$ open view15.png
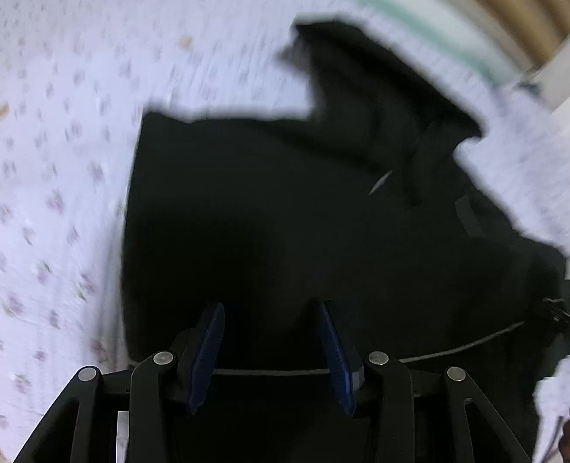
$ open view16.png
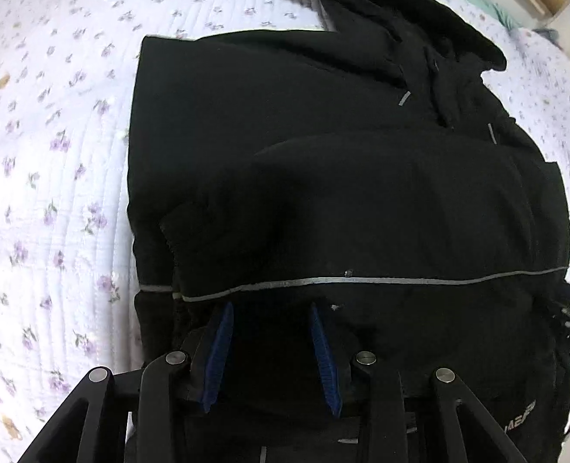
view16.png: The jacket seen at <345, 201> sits 13.2 centimetres from the camera.
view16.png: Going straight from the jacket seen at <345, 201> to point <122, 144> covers 15.0 centimetres.
